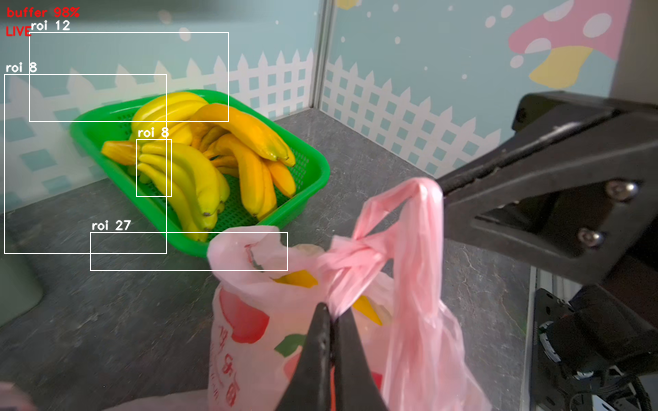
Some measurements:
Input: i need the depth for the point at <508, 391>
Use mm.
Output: ~305 millimetres
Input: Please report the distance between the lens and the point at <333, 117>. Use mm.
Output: ~836 millimetres
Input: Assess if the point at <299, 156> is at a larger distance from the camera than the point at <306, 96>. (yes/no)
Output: no
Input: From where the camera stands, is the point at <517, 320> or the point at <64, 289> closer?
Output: the point at <64, 289>
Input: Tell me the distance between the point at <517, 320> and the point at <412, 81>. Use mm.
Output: ~547 millimetres
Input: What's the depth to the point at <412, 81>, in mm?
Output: ~617 millimetres
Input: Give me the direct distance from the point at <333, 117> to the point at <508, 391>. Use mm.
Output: ~777 millimetres
